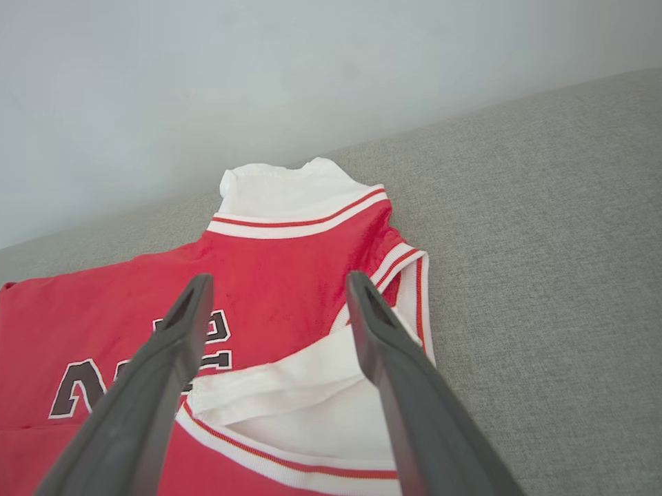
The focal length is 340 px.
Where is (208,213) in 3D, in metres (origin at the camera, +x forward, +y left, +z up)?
(0.343, 0.127, 0.036)

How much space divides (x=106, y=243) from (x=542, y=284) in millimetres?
403

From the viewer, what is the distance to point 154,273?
0.290m

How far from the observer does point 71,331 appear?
276 millimetres

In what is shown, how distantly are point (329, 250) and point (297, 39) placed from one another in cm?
30.9

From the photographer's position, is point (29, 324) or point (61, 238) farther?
point (61, 238)

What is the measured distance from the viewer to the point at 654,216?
0.226m

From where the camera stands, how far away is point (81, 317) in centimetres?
28.3

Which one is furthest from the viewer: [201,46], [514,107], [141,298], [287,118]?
[287,118]

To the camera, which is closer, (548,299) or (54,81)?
(548,299)

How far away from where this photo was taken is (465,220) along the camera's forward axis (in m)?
0.255

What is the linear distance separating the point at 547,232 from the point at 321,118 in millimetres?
354

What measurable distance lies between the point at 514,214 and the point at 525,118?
0.408 feet

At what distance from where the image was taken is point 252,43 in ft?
1.373

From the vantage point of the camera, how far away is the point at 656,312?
0.617 ft

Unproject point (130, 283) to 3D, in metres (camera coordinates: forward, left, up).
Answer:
(0.290, 0.183, -0.032)

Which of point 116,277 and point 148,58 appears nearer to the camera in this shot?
point 116,277

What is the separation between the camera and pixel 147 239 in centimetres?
34.0

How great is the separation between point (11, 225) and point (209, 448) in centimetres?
72.0

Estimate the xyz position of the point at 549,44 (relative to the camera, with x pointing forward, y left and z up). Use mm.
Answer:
(451, -265, 247)

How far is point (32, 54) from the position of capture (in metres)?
0.394

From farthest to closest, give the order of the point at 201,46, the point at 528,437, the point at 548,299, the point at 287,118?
the point at 287,118
the point at 201,46
the point at 548,299
the point at 528,437

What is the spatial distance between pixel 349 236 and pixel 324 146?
0.318 m
